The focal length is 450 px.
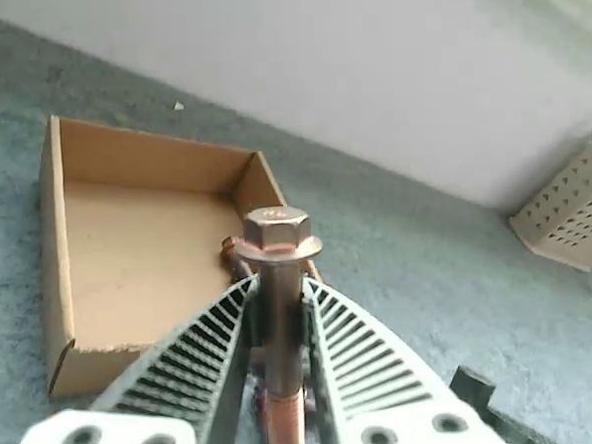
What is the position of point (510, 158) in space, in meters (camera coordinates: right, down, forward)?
(0.281, -0.083, 0.588)

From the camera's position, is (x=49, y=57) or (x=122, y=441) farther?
(x=49, y=57)

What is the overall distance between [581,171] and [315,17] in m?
0.422

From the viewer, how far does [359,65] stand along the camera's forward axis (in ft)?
1.528

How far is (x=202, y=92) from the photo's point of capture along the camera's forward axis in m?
0.465

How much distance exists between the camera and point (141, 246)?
305mm

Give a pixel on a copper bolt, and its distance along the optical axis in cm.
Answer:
(279, 242), 10.6 cm

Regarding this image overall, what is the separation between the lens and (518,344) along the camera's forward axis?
1.462 feet

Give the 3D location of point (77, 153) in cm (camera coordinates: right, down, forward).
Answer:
(-14.4, -4.5, 29.8)

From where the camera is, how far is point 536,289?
0.545m

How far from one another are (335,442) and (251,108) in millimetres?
443

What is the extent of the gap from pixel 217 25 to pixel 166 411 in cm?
40.4

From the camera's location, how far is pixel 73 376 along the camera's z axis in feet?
0.692

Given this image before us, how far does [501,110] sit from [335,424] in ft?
1.764

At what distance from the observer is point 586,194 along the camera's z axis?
1.934ft

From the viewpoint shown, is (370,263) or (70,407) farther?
(370,263)

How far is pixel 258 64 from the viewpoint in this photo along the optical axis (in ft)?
1.480

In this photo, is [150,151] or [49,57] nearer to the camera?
[150,151]
